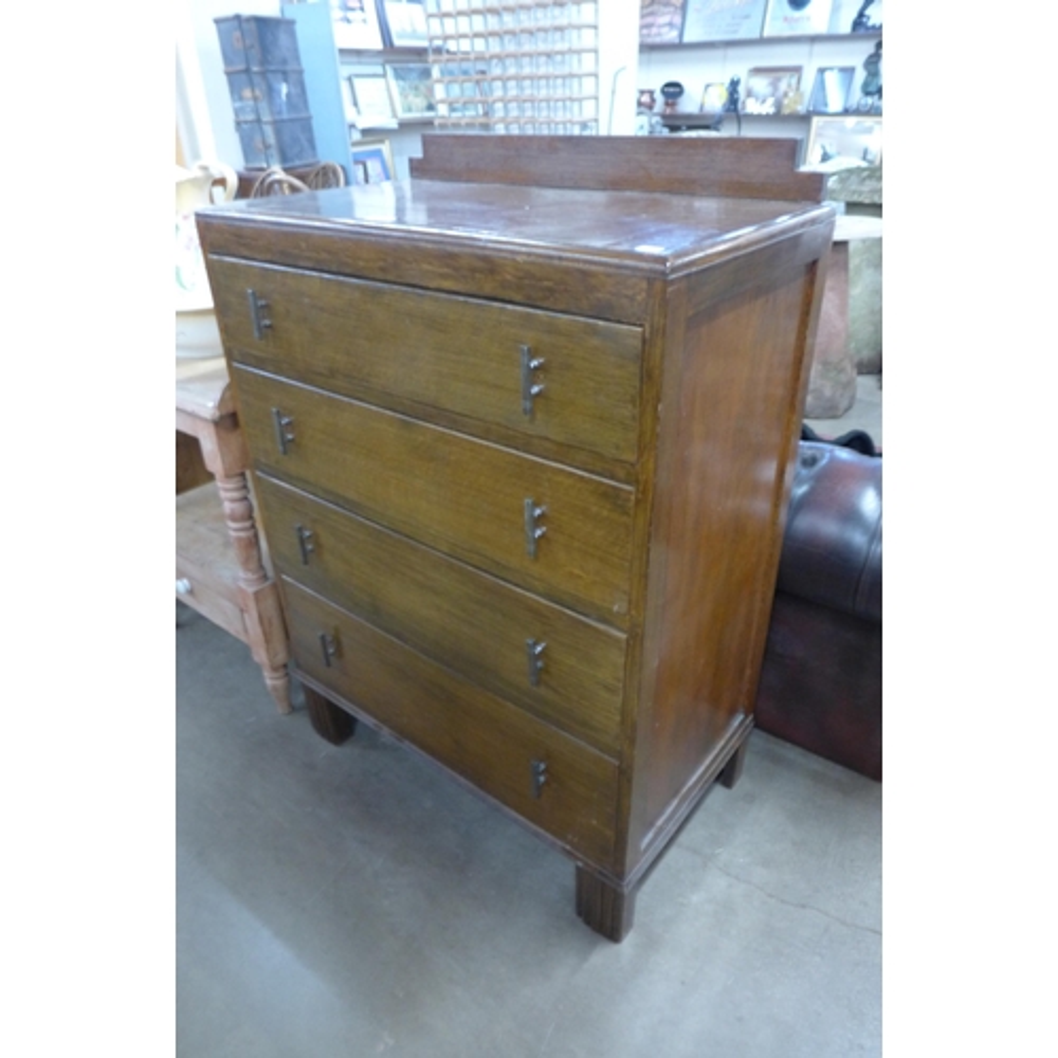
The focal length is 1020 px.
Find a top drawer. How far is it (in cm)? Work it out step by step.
Position in the image: (439, 352)
Opposite edges: (214, 301), (637, 398)
Apparent size = √((637 − 214)² + (398 − 301)²) = 434 px
Real size ≈ 55.2 cm
Distance = focal length × real size / apparent size = 1020 × 55.2 / 434 = 129.7 cm
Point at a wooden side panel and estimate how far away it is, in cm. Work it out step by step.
Position in the image: (718, 523)
Opposite edges: (663, 841), (764, 252)
Apparent size = √((764 − 663)² + (841 − 252)²) = 598 px
Real size ≈ 82.8 cm
Distance = focal length × real size / apparent size = 1020 × 82.8 / 598 = 141.2 cm
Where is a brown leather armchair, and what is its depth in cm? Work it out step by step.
Position in the image: (828, 614)
Opposite edges: (824, 754), (836, 445)
Apparent size = √((836 − 824)² + (754 − 445)²) = 309 px
Real size ≈ 54.4 cm
Distance = focal length × real size / apparent size = 1020 × 54.4 / 309 = 179.6 cm
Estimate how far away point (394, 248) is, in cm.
127.8
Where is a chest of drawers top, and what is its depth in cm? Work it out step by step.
Position in the image: (504, 240)
Opposite edges: (199, 227), (817, 223)
Apparent size = √((817 − 199)² + (227 − 223)²) = 618 px
Real size ≈ 76.3 cm
Distance = focal length × real size / apparent size = 1020 × 76.3 / 618 = 125.9 cm
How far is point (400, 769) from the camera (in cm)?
200.3
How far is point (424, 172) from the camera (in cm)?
172.4
